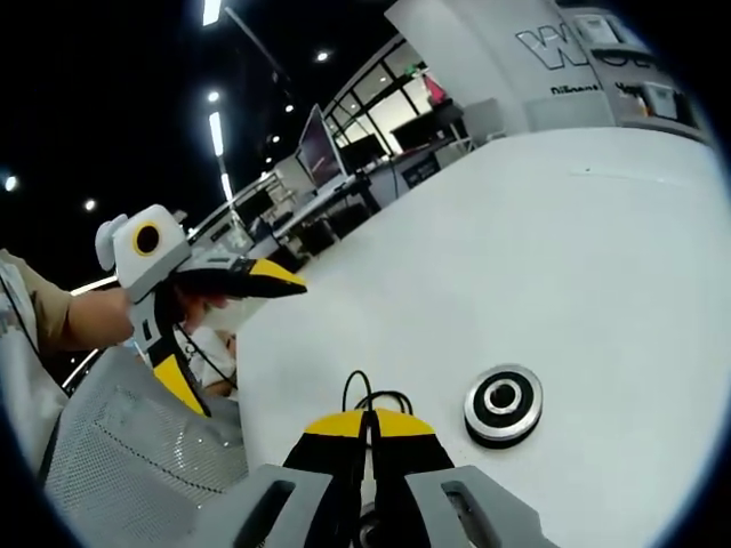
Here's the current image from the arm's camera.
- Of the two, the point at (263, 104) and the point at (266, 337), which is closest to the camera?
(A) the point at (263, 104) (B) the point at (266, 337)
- B
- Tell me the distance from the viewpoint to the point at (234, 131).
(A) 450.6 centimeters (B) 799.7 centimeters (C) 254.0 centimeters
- C
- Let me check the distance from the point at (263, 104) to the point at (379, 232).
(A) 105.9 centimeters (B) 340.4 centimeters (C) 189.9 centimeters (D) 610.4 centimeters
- B
